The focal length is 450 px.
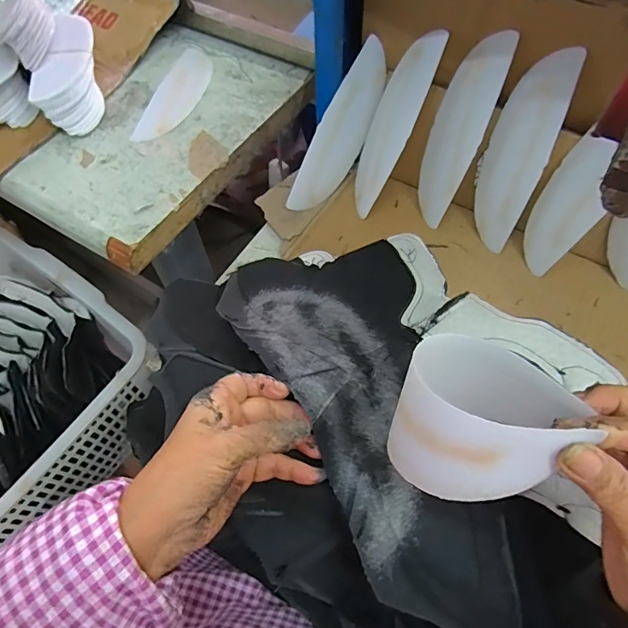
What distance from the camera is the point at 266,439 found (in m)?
0.278

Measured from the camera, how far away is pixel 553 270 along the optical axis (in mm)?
553

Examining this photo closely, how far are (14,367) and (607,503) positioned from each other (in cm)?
72.3

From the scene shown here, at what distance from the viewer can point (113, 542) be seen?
0.241m

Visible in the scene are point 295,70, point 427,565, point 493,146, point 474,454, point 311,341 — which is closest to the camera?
point 474,454

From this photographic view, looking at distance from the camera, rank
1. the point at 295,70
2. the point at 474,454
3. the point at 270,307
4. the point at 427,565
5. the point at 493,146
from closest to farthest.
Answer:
the point at 474,454 < the point at 427,565 < the point at 270,307 < the point at 493,146 < the point at 295,70

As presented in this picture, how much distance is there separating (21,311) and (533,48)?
0.789 meters

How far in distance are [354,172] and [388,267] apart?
24.7 cm

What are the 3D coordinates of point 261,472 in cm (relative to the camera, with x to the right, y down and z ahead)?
(-3.8, 11.3, 32.2)

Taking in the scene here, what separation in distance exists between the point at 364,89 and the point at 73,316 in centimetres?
55.9

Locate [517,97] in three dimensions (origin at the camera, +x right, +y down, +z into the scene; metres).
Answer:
(0.226, -0.240, 0.501)

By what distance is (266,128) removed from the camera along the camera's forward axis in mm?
649

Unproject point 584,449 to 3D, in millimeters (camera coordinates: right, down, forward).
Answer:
(125, 62, 208)

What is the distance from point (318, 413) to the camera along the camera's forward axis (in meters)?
0.318

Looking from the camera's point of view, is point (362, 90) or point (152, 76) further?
point (152, 76)

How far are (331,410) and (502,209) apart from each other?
371mm

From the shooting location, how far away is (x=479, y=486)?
0.228m

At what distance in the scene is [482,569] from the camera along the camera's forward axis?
280 mm

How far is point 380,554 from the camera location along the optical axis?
0.297 m

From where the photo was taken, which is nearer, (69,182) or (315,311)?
(315,311)

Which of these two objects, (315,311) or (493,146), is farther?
(493,146)

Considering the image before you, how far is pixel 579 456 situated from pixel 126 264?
0.489m

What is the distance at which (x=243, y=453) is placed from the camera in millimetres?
270
